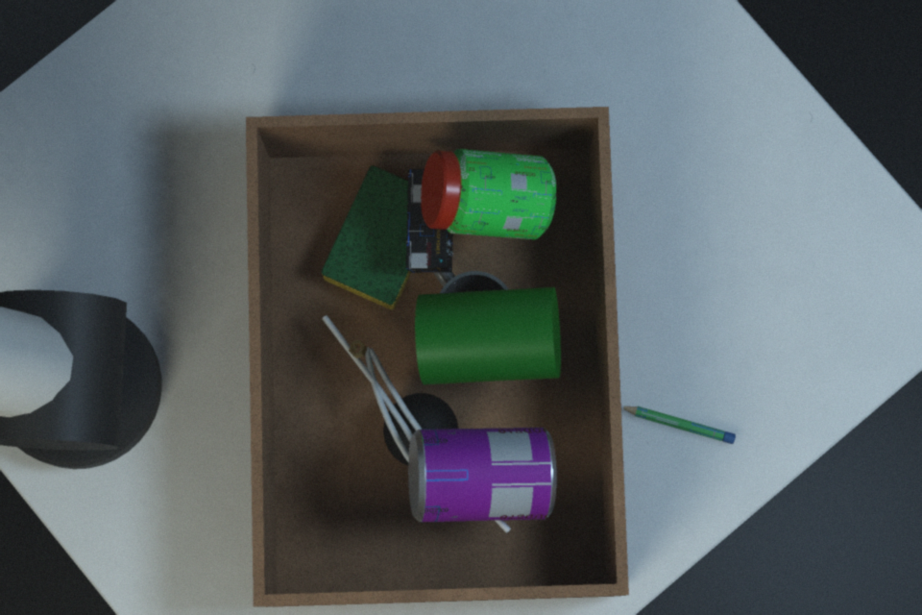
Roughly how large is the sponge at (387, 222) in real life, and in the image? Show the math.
True size ~ 10.7 cm
Edge pixels: (356, 293), (407, 180)
Size in pixels = sqrt((407 - 356)**2 + (293 - 180)**2) = 124 px
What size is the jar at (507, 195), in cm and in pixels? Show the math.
True size ~ 11.0 cm
Edge pixels: (422, 188), (555, 199)
Size in pixels = sqrt((555 - 422)**2 + (199 - 188)**2) = 133 px
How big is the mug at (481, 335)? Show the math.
True size ~ 11.4 cm
Edge pixels: (416, 339), (559, 332)
Size in pixels = sqrt((559 - 416)**2 + (339 - 332)**2) = 143 px
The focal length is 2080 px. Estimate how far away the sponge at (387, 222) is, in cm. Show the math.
Distance = focal length * true size / size in pixels = 2080 * 10.7 / 124 = 179.5 cm
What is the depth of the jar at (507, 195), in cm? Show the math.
Distance = focal length * true size / size in pixels = 2080 * 11.0 / 133 = 172.0 cm
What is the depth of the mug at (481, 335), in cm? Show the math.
Distance = focal length * true size / size in pixels = 2080 * 11.4 / 143 = 165.8 cm
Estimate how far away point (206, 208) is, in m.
1.830
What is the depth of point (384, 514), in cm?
178.8
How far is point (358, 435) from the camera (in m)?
1.798
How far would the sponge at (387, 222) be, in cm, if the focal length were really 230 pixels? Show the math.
Distance = focal length * true size / size in pixels = 230 * 10.7 / 124 = 19.8 cm
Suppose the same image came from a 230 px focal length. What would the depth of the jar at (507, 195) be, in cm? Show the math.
Distance = focal length * true size / size in pixels = 230 * 11.0 / 133 = 19.0 cm
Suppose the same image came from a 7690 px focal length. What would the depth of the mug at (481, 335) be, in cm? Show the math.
Distance = focal length * true size / size in pixels = 7690 * 11.4 / 143 = 613.0 cm
